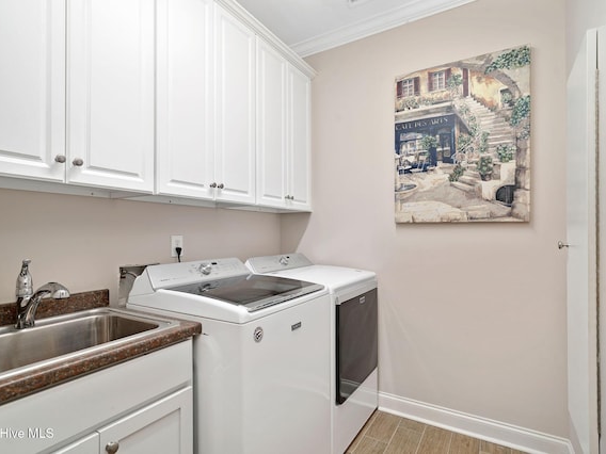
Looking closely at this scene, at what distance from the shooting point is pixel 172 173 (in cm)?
150

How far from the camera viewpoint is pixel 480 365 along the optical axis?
78.8 inches

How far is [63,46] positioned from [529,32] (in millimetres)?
2265

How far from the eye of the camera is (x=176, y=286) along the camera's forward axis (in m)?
1.53

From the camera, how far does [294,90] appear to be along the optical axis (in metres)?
2.40

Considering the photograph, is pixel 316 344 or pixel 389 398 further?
pixel 389 398

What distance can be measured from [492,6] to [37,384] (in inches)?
107

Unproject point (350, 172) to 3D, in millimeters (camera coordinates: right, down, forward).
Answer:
(349, -406, 2440)

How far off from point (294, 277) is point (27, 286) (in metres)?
1.23

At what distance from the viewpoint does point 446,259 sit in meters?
2.10

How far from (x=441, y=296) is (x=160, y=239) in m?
1.74

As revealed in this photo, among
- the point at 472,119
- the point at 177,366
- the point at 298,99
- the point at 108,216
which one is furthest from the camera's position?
the point at 298,99

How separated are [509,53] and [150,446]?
8.31ft

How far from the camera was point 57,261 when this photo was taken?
1.38 meters

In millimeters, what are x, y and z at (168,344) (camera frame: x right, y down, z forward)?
(-476, 415, 1153)

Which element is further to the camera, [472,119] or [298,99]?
[298,99]

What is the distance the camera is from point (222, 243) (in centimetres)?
221

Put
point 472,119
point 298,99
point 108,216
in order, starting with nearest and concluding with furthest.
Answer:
point 108,216 < point 472,119 < point 298,99

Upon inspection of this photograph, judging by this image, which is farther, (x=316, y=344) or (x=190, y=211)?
(x=190, y=211)

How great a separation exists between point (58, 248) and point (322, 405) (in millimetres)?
1415

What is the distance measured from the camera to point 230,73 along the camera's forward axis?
71.1 inches

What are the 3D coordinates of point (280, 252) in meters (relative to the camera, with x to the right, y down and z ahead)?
(-0.20, 0.21, 2.80)

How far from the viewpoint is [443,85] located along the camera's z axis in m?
2.08
